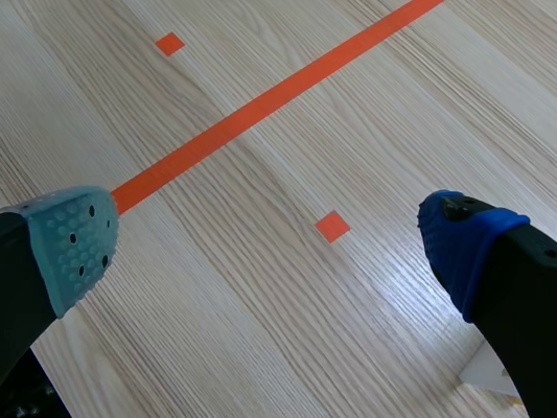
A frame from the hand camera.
How much jaw opening does the small red square at pixel 331,226 require? Use centimetres. Answer in a sentence.
My estimate is 2.0 cm.
I'd like the distance from the camera to the small red square at pixel 331,226. Use centimetres. Answer in a sentence.
The small red square at pixel 331,226 sits about 31.0 cm away.
